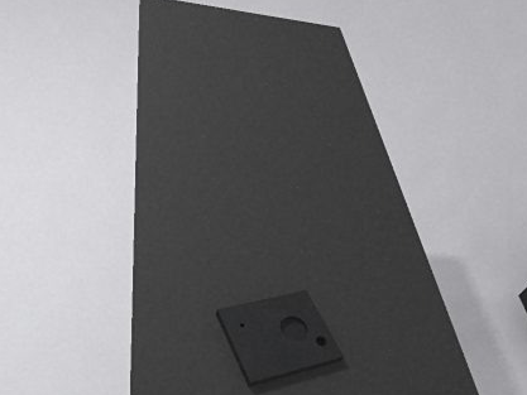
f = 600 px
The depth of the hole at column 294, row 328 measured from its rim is 0.3 inches.
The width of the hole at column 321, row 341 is 0.7 inches.
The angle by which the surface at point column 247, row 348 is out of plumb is 90°.
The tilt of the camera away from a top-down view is 49°.
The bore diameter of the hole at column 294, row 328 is 1.7 inches.
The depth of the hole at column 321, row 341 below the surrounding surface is 0.5 inches.
